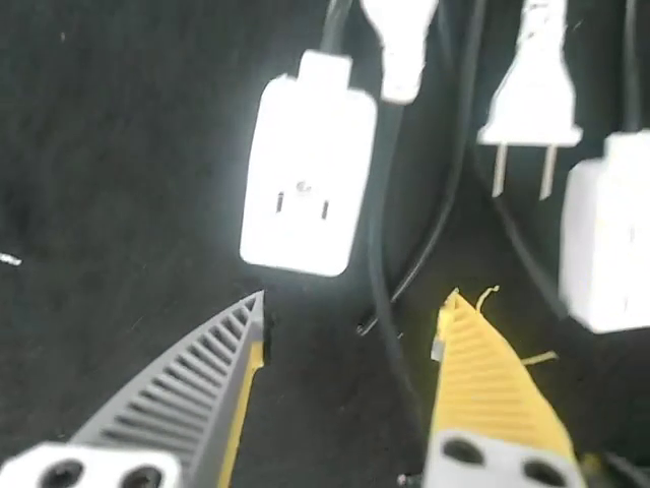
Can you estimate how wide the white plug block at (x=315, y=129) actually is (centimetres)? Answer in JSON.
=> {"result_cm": 2.8}
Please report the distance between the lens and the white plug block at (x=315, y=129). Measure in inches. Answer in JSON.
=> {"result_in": 4.1}
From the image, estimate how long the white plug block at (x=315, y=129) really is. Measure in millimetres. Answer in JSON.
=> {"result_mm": 52}
